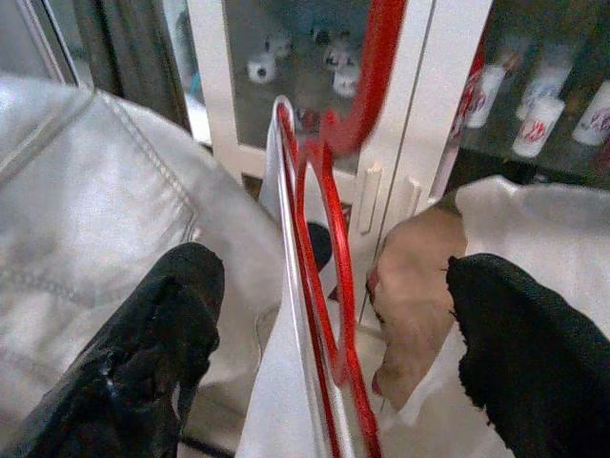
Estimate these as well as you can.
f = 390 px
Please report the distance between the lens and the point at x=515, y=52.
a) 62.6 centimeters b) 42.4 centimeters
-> a) 62.6 centimeters
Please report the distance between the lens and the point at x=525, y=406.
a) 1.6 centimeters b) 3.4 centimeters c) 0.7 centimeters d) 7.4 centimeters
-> d) 7.4 centimeters
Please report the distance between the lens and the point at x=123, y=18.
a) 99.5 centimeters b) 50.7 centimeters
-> a) 99.5 centimeters
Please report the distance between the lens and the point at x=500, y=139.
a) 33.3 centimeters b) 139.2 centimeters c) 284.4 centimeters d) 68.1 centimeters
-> d) 68.1 centimeters
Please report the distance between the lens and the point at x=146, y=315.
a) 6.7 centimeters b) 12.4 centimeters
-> a) 6.7 centimeters
